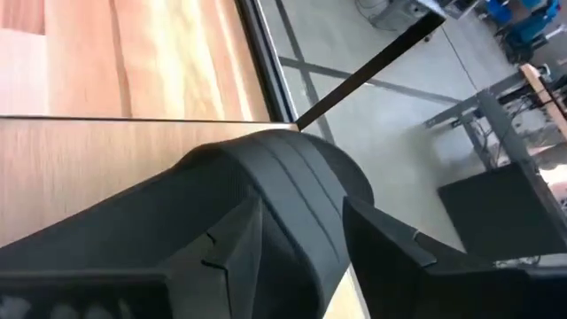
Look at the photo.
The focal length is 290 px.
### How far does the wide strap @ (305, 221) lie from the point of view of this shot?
0.142 metres.

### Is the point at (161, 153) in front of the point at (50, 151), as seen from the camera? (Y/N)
N.

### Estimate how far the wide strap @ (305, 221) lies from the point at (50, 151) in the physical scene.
0.131 metres.

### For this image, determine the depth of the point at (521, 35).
5.243 metres.

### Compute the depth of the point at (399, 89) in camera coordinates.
2.644 metres.

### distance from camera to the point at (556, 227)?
1.740 metres.

